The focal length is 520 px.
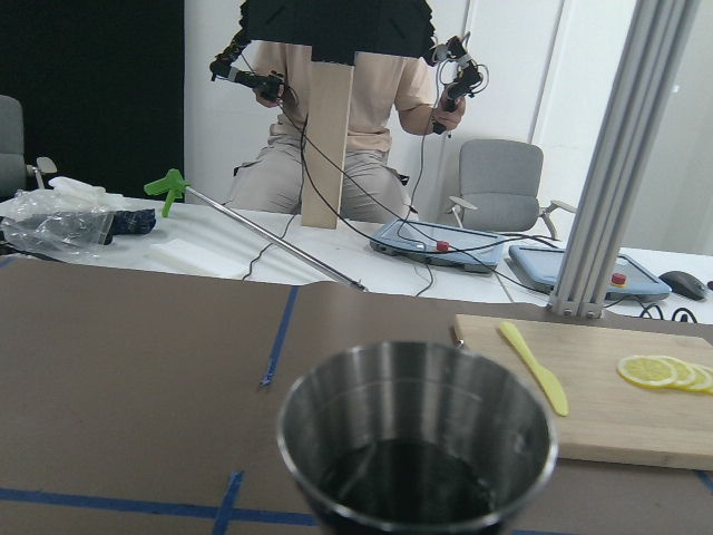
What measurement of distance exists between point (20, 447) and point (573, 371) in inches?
20.61

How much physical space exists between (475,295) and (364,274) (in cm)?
22.7

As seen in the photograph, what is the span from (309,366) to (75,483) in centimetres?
24.0

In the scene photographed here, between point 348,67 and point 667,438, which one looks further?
point 348,67

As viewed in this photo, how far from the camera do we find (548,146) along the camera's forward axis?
258.3cm

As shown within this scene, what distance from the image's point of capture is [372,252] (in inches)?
47.43

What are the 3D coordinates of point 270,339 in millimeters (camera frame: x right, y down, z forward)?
(-99, 79, 593)

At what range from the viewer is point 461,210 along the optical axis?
2.391 meters

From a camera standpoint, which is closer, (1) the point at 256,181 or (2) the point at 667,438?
(2) the point at 667,438

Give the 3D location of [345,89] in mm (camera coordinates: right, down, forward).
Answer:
(-26, -422, 1212)

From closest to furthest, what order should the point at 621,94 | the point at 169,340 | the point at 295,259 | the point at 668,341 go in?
the point at 169,340 → the point at 621,94 → the point at 668,341 → the point at 295,259

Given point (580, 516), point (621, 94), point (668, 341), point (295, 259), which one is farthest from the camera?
point (295, 259)

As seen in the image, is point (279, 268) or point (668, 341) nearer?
point (668, 341)

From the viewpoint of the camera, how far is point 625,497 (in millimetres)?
419

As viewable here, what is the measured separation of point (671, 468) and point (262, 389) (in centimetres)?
37.8

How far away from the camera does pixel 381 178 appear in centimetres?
161.3

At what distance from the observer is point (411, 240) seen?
3.961 feet

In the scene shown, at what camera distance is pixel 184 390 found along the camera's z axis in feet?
1.611

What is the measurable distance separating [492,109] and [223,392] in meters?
2.339

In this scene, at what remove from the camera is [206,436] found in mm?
438

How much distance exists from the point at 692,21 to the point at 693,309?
2.296 feet

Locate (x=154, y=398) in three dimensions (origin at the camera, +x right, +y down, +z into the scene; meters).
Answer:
(-0.186, 0.118, 0.476)

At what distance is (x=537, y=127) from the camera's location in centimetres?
253.1
